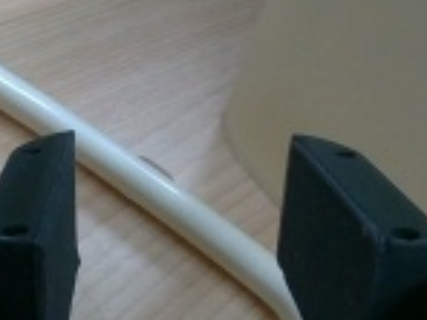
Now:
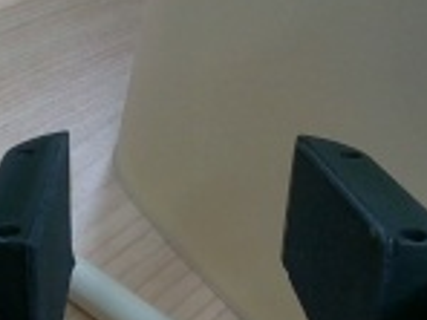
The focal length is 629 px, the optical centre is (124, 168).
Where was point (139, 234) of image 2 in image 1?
[247, 193]
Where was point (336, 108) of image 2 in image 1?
out of view
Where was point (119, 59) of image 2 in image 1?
[224, 35]
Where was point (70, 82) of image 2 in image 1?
[180, 53]
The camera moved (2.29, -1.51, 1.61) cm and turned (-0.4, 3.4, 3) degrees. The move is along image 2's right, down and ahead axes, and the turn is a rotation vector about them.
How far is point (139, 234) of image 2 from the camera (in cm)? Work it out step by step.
In image 1: (247, 193)
Lens distortion: small
Without the rotation = (247, 193) rotated by (0.4, -3.4, -3) degrees = (210, 183)
Shift in x = 210 - 139 = 71 px
Pixels from centre = 210 - 124 = 86 px
Depth = (focal length × move right - pixels from centre × move ahead) / shift = (629 × 2.29 - 86 × 1.61) / 71 = (1440.41 - 138.46) / 71 = 1301.95 / 71 = 18.3 cm
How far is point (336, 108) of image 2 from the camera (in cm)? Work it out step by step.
In image 1: out of view, so can't triangulate
Depth by eye ≈ 11.0 cm
